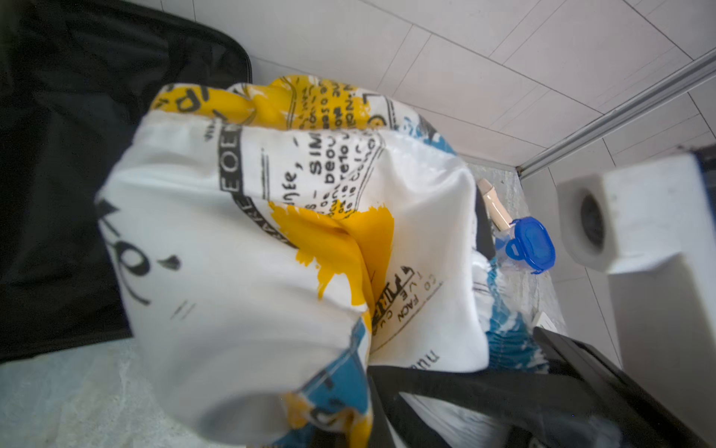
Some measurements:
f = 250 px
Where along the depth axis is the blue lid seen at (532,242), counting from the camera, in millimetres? Approximately 417 mm.
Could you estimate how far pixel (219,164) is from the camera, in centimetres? Depth: 7.5 cm.
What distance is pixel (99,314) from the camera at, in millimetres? Around 279 mm.
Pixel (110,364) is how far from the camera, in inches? Estimated at 10.7 in.
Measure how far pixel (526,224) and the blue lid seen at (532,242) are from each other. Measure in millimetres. The distance is about 30 mm.
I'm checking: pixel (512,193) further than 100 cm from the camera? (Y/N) N
